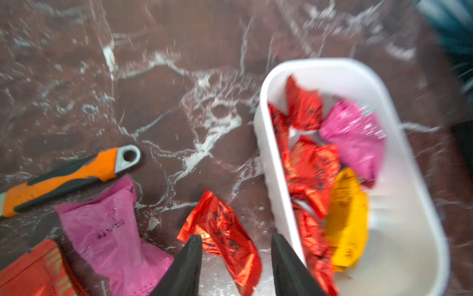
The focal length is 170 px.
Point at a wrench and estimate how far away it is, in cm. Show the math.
Position in the image: (63, 177)
Edge pixels: (63, 165), (72, 191)
Apparent span = √((72 − 63)² + (191 − 165)²) = 28 px
Real span ≈ 2.6 cm
Depth = focal length × real span / apparent span = 170 × 2.6 / 28 = 15.8 cm
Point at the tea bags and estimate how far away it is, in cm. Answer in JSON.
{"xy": [312, 169], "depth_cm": 19.6}
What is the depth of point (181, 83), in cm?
22.4
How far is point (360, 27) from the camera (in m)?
0.324
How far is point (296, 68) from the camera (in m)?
0.186
